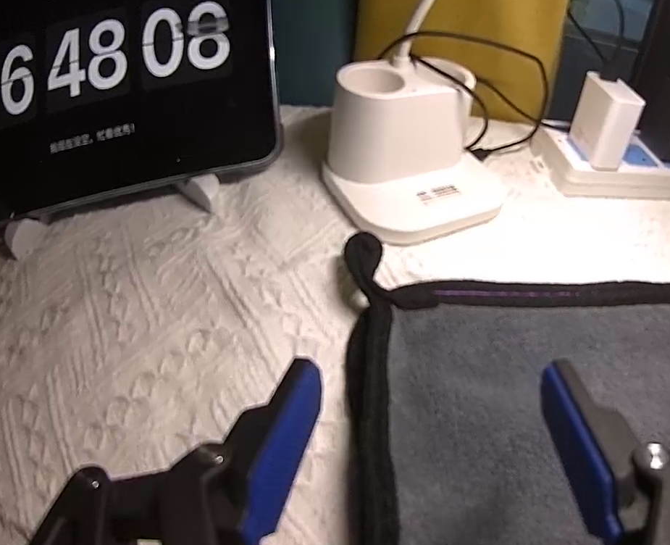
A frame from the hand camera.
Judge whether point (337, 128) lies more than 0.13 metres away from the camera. yes
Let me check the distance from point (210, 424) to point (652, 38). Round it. approximately 0.56 metres
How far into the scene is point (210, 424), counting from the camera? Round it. approximately 0.17 metres
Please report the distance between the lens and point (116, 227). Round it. approximately 0.25 metres
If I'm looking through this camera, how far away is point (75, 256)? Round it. approximately 0.24 metres
